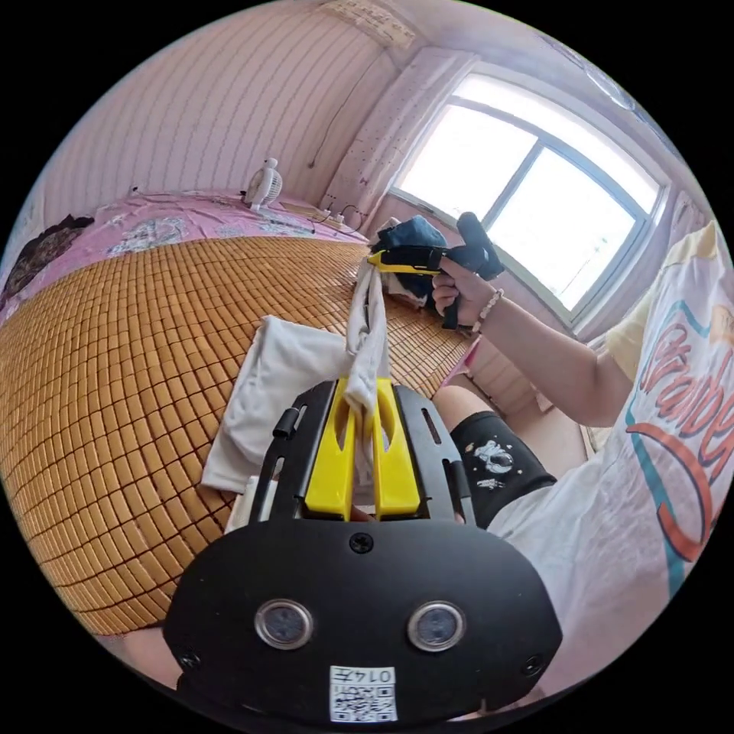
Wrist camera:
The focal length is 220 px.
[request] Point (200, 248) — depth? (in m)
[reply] About 0.439 meters.
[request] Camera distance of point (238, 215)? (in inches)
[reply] About 27.1 inches.
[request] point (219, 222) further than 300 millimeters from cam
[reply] Yes.
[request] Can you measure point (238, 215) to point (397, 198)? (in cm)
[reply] About 128.4 centimeters.
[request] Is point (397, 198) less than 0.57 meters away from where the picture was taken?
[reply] No.
